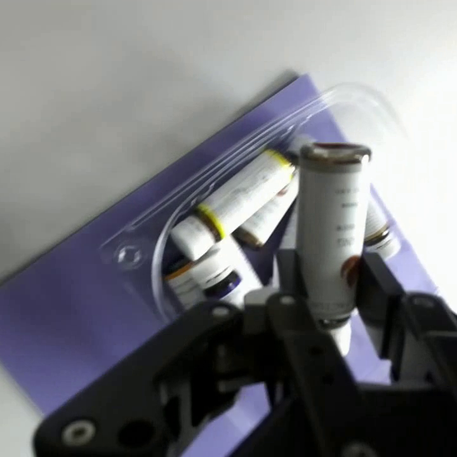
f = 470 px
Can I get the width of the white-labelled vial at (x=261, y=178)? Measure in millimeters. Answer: It's about 23 mm across.
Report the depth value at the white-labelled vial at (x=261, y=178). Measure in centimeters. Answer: That's 26.1 cm.
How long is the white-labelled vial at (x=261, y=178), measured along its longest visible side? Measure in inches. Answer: Looks like 3.1 in.
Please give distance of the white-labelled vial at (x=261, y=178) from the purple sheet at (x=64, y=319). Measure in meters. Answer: ~0.140 m
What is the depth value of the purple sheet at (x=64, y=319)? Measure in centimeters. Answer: Maybe 27.0 cm.
